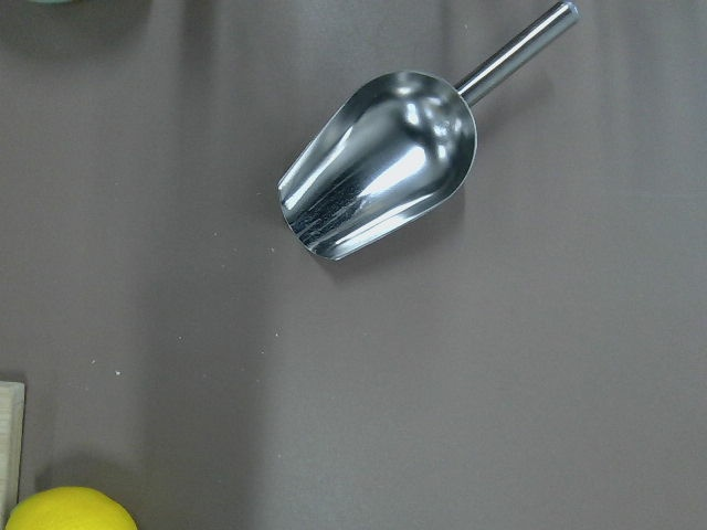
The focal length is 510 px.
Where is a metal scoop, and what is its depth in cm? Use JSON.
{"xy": [396, 149], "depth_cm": 35.8}
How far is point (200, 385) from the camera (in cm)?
37.5
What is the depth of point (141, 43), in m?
0.39
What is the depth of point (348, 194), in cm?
36.2
